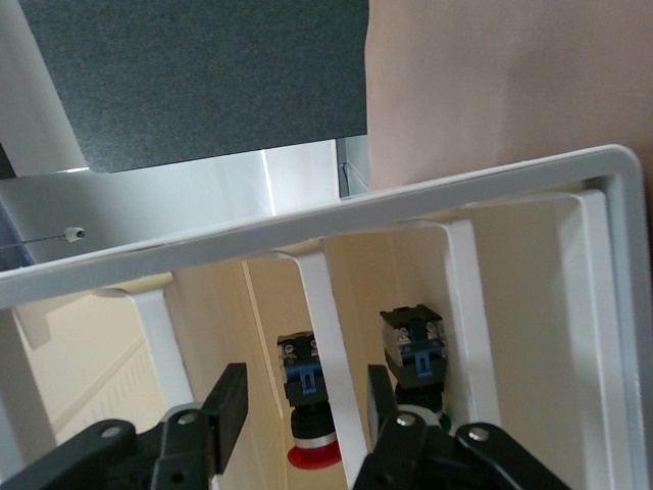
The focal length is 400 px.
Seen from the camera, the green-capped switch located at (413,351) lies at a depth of 22.8 centimeters.
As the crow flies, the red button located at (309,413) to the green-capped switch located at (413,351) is 7.4 centimeters.
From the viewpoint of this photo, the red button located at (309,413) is 23.9 centimeters away.
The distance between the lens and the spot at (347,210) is 15.5 centimeters.
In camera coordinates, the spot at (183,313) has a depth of 17.7 centimeters.
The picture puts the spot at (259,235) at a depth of 15.2 centimeters.
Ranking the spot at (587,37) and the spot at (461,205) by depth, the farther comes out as the spot at (587,37).
